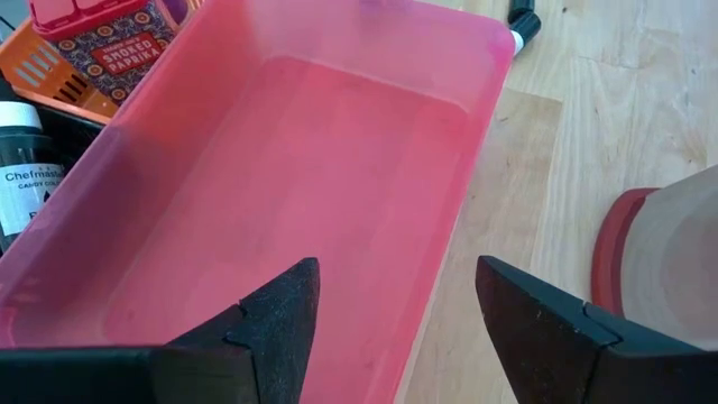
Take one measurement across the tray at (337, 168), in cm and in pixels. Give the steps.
Actual size ≈ 20.7 cm
Opposite edges: (86, 151), (455, 220)
Apparent size = √((455 − 86)² + (220 − 151)²) = 375 px
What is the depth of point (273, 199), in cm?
24.1
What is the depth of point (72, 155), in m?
0.224
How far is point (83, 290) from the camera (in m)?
0.205
